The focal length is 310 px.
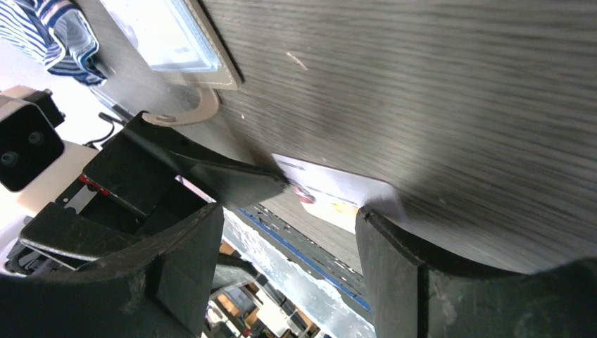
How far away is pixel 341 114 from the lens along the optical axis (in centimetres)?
11.0

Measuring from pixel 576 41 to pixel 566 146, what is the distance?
2.3 centimetres

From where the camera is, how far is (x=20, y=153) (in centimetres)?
17.6

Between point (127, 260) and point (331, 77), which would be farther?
point (331, 77)

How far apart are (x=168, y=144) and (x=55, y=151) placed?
0.229 feet

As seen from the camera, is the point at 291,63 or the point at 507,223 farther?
the point at 291,63

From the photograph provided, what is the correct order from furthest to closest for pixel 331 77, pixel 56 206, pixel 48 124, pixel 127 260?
pixel 48 124, pixel 56 206, pixel 331 77, pixel 127 260

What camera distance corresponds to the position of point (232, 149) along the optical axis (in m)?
0.24

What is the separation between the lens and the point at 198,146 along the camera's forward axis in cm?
21.7

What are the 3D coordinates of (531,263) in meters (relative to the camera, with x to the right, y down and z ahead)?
(0.074, 0.029, 0.095)

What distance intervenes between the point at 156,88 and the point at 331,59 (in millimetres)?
225

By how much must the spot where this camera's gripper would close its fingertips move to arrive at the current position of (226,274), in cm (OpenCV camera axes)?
(-3.3, 3.6, 1.2)

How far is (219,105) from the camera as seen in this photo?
0.597ft

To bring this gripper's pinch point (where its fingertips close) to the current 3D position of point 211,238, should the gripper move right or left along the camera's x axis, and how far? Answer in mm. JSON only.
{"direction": "left", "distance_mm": 32}

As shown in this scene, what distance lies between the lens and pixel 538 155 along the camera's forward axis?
0.07 m

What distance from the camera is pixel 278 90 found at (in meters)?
0.13

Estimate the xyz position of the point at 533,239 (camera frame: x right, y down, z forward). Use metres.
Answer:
(0.069, 0.019, 0.087)

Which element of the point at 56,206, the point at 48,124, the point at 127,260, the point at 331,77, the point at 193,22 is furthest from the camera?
the point at 48,124

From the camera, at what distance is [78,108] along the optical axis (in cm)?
68.9

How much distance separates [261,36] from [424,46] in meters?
0.06

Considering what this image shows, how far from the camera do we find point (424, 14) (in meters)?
0.07

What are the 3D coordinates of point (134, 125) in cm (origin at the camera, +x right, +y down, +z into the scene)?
(-11.2, -3.3, 21.1)

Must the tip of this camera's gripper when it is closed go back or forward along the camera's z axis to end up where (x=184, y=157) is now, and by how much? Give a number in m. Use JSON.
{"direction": "forward", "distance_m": 0.059}

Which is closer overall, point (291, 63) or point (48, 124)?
point (291, 63)

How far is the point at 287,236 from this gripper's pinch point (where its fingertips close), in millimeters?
168

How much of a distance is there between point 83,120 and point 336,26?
803 mm
